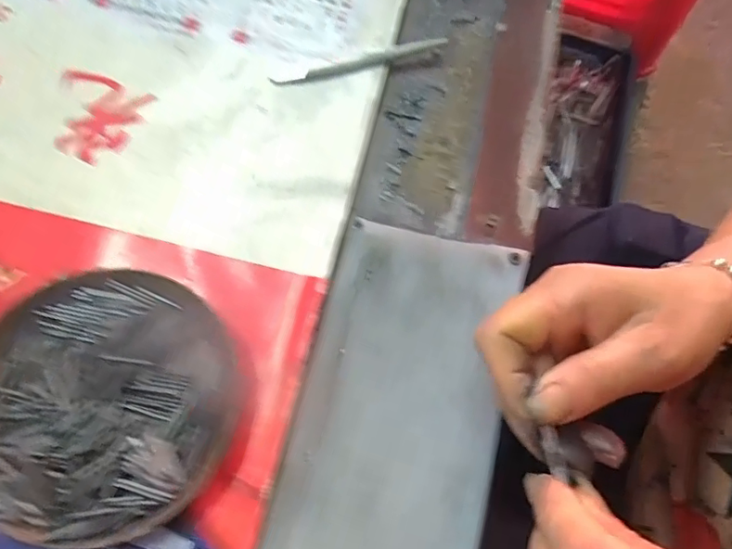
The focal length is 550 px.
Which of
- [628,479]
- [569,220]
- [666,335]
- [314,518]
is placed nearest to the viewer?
[666,335]

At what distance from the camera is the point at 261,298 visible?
272 mm

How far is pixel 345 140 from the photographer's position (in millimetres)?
300

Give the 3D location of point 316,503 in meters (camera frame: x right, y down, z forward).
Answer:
(-0.022, 0.102, 0.245)

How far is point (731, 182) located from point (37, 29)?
47.93 inches

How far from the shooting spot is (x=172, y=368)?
0.848ft

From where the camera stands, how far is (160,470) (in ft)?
0.784

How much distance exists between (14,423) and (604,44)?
1.181m

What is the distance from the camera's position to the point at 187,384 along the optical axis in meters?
0.256

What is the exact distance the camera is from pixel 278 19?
0.325m

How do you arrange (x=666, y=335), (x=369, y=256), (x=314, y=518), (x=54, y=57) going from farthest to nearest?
(x=54, y=57)
(x=369, y=256)
(x=314, y=518)
(x=666, y=335)

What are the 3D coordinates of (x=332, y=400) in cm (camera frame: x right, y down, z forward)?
(-1.5, 5.9, 25.7)

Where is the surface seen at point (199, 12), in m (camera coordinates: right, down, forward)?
(-0.097, -0.153, 0.326)

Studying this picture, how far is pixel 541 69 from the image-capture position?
0.322 m

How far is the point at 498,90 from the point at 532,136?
0.122 ft

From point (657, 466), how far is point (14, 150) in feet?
1.335

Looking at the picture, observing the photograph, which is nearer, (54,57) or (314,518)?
(314,518)

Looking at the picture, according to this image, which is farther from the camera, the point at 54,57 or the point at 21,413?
the point at 54,57

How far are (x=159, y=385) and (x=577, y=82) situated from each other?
1.036 m

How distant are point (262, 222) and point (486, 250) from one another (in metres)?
0.118

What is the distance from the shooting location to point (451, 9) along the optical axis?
0.334 meters

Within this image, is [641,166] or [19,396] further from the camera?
[641,166]

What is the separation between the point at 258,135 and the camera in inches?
11.82
